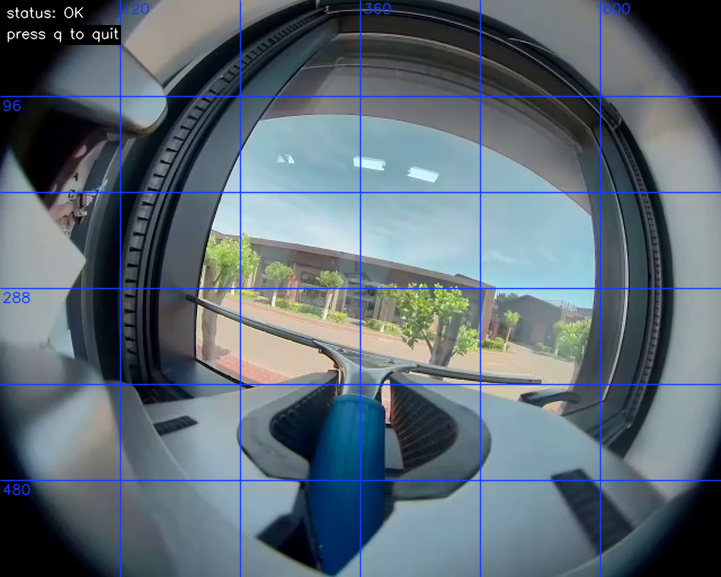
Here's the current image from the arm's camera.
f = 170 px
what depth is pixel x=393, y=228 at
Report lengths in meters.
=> From where the picture was taken, pixel x=393, y=228 is about 0.309 m away.
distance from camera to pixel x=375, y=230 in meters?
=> In camera coordinates, pixel x=375, y=230 has a depth of 0.311 m.
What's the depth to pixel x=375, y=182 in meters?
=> The depth at pixel x=375, y=182 is 0.304 m.
